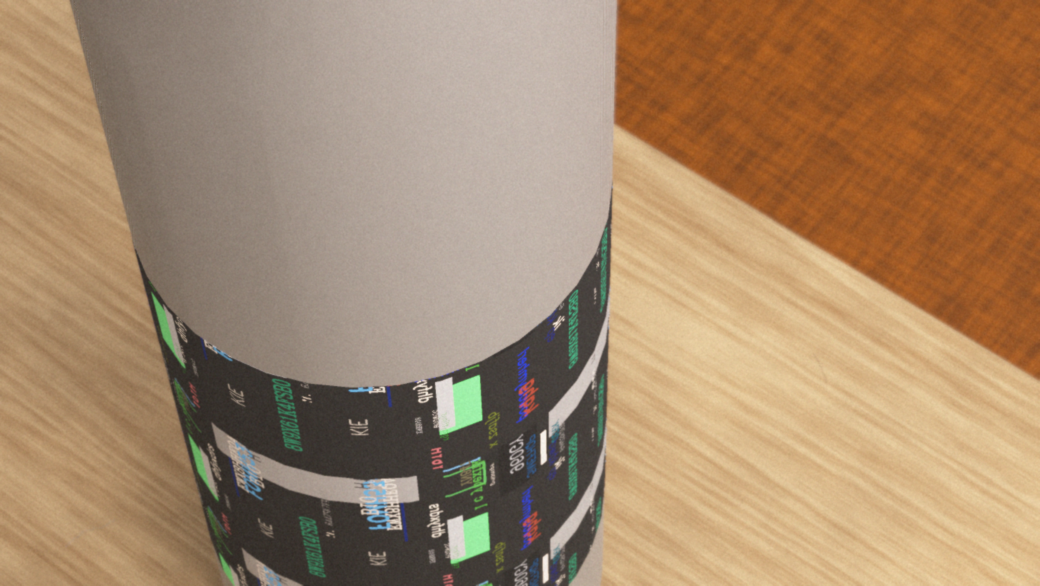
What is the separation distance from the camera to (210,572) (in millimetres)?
581

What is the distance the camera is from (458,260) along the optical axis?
401 millimetres

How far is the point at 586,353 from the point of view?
464 millimetres

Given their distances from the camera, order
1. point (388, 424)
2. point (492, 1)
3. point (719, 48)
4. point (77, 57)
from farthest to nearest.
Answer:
point (719, 48)
point (77, 57)
point (388, 424)
point (492, 1)

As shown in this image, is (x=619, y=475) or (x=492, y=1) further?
(x=619, y=475)

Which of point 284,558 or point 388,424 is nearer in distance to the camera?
point 388,424

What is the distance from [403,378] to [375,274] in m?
0.03

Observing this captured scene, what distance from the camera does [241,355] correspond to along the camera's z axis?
0.43 m

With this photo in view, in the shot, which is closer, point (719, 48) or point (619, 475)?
point (619, 475)

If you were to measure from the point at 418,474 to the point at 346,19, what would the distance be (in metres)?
0.12

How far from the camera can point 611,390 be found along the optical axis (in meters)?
0.61

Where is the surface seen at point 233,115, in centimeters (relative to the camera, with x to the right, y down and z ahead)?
(-4.2, -2.6, 36.6)

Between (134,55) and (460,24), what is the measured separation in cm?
4.9

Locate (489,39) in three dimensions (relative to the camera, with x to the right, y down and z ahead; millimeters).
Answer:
(-5, -37, 363)

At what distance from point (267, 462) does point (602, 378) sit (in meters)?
0.07

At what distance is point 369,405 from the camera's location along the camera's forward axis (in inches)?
17.02

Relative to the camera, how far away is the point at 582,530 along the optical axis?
20.54 inches

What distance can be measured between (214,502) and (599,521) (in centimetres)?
8.8

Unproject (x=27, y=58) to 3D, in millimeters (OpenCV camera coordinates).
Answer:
(-132, -63, 665)

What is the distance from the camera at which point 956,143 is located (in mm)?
1394

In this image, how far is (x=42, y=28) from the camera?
2.198ft

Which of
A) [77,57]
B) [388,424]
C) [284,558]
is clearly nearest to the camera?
[388,424]

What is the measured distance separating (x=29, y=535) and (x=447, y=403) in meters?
0.19
